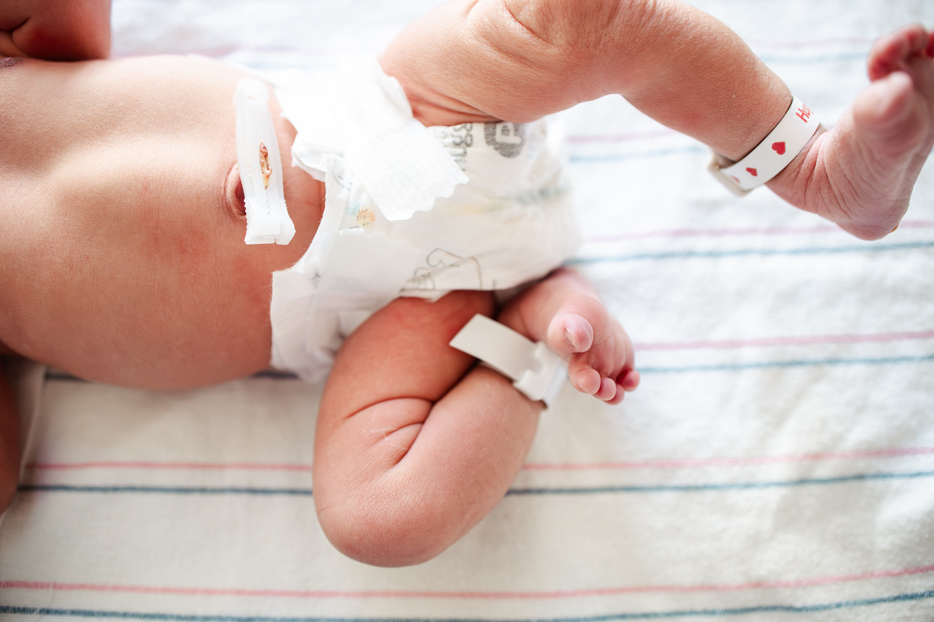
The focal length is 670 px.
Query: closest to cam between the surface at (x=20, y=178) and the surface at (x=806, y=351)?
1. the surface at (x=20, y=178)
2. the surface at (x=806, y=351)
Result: 1
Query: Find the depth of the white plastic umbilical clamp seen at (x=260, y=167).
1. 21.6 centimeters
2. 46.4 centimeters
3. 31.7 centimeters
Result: 1
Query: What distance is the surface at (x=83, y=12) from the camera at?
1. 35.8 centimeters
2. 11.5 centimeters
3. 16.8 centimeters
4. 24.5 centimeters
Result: 4
